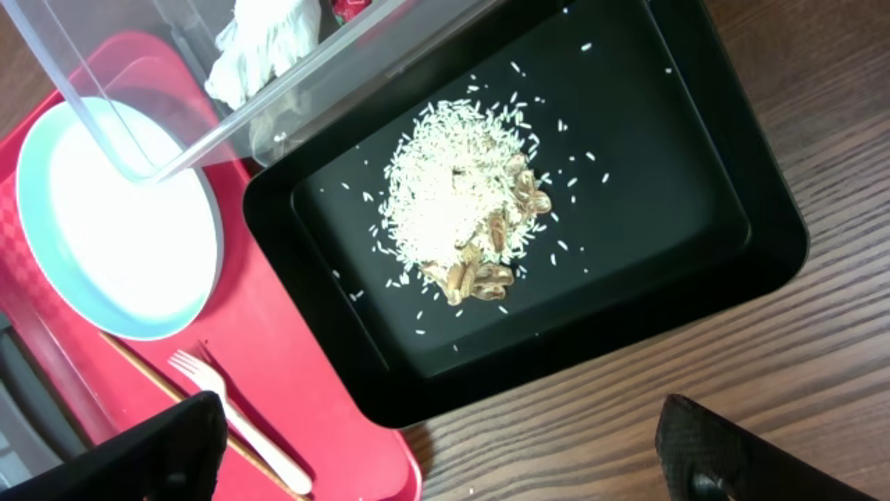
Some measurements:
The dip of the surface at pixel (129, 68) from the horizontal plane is 87°.
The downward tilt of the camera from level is 70°.
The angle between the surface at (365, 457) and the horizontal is 1°.
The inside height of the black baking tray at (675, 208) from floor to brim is 3.4 centimeters.
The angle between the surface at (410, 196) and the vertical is 80°.
